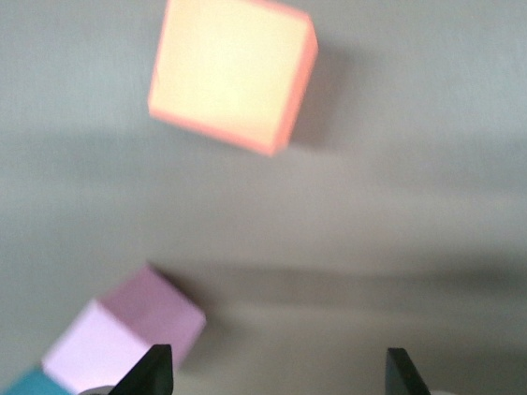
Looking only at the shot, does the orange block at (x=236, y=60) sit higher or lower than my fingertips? higher
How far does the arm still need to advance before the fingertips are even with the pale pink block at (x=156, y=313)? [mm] approx. 67 mm
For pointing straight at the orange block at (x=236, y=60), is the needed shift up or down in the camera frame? up
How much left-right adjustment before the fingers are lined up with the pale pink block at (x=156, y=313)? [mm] left: 83 mm
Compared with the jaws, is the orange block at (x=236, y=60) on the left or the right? left
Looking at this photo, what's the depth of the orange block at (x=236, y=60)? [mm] approx. 162 mm
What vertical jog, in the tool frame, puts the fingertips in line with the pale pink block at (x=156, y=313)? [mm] up: 2 mm
